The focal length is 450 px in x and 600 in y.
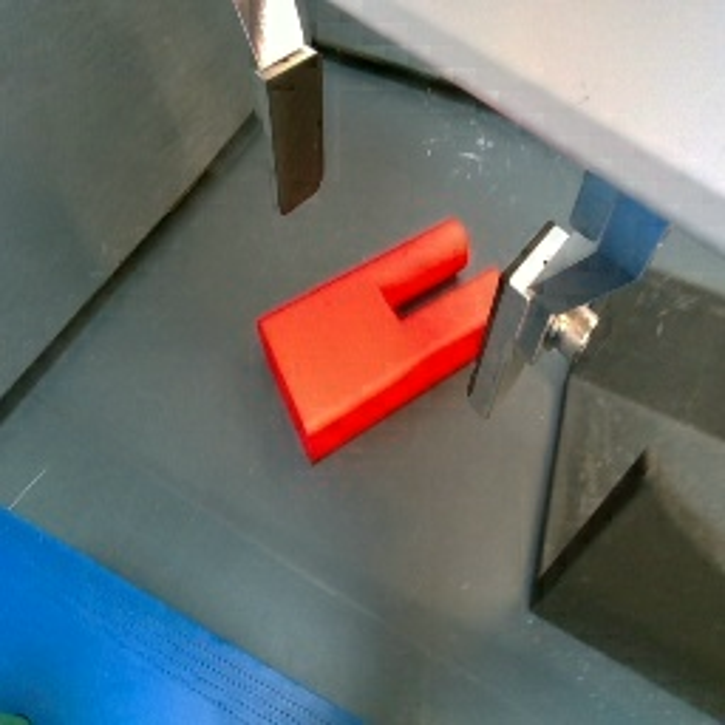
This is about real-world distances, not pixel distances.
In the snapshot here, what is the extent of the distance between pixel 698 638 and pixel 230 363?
17.4 cm

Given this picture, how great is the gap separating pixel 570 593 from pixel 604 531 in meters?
0.032

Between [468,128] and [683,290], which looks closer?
[683,290]

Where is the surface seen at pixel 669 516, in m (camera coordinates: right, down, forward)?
(0.067, 0.024, 0.093)

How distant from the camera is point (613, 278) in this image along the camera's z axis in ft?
0.309

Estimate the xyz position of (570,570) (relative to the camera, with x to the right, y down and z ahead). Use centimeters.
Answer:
(6.0, 4.3, 12.2)

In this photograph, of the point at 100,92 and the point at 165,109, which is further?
the point at 165,109

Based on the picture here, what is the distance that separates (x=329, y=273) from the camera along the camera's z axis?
0.222 m

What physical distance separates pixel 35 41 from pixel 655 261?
30.7cm

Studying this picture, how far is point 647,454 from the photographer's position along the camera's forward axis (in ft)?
0.303

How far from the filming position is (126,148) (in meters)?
0.219

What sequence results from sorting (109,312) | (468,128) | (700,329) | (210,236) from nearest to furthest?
(700,329), (109,312), (210,236), (468,128)

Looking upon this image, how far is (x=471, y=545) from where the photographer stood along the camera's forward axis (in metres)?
0.160

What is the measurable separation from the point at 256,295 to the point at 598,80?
0.175 m

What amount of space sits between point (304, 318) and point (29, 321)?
0.385 feet

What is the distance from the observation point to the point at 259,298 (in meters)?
0.214

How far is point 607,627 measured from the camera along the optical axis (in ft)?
0.434

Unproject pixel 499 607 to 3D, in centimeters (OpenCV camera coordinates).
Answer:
(4.9, 6.2, 15.0)

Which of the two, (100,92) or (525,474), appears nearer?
(525,474)

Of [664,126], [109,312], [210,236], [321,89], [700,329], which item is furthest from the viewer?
[210,236]

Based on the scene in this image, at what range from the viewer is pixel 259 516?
16.4 cm

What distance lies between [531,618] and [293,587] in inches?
3.19

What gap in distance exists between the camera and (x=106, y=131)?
214mm
